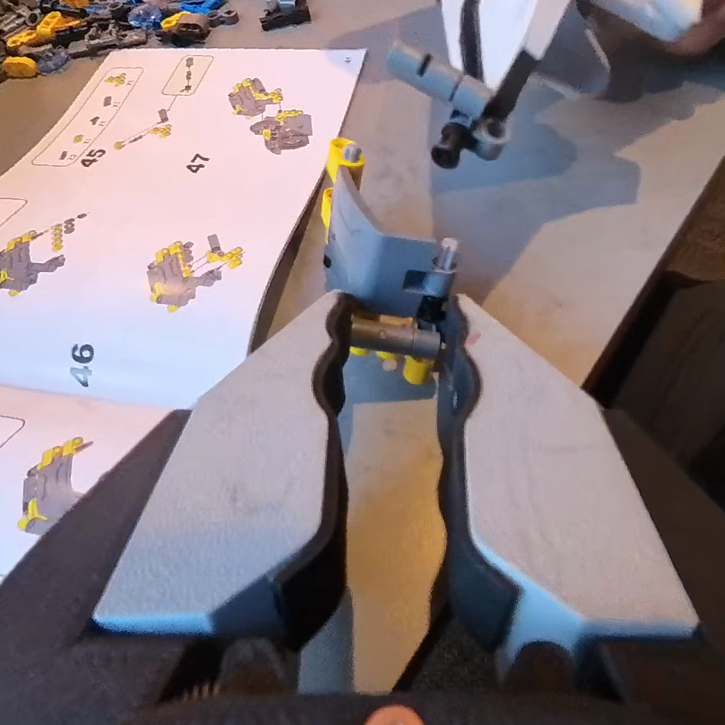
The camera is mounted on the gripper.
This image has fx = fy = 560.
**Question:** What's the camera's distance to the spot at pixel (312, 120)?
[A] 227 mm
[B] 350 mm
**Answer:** [A]

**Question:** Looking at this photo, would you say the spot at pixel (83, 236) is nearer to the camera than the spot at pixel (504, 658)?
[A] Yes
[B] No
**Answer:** [B]

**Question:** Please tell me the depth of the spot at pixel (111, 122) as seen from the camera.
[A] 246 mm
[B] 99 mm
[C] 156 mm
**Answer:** [A]

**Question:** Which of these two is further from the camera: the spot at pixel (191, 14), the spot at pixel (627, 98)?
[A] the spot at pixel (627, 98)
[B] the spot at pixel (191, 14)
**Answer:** [B]

